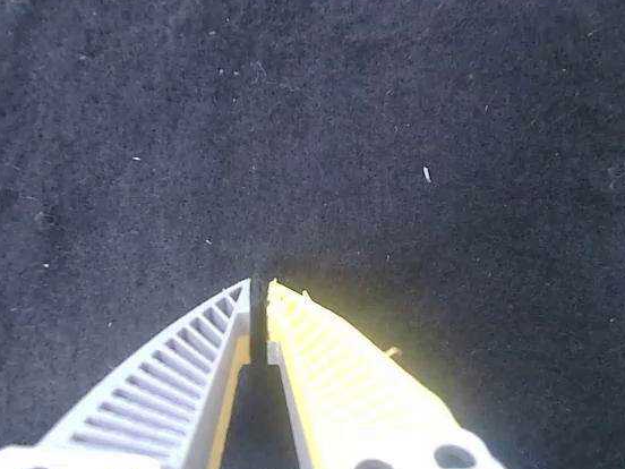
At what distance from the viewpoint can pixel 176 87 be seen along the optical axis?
14.0 centimetres

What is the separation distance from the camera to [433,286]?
0.455 ft

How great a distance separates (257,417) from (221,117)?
8.0 centimetres

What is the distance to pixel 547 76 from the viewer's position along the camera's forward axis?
141 millimetres

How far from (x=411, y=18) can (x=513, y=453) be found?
0.119m

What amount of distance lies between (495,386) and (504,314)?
0.75 inches

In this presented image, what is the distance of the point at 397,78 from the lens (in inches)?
5.53

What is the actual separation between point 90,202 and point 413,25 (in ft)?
0.330

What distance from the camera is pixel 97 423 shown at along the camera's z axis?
82 millimetres

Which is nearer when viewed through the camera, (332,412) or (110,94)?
(332,412)

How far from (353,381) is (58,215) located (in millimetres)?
94

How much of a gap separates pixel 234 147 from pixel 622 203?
106mm

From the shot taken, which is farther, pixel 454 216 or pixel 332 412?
pixel 454 216

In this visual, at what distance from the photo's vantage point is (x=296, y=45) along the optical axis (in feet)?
0.460

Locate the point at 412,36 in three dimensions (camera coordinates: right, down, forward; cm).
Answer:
(2.8, -5.5, 14.1)

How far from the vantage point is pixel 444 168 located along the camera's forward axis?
0.459 feet

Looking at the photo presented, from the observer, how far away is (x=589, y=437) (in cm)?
13.8

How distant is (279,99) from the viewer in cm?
14.0

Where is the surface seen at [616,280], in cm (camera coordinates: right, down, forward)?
(8.1, 1.2, 14.0)

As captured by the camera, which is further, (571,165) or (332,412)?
(571,165)

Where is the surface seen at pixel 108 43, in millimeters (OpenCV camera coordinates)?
(-56, -52, 140)
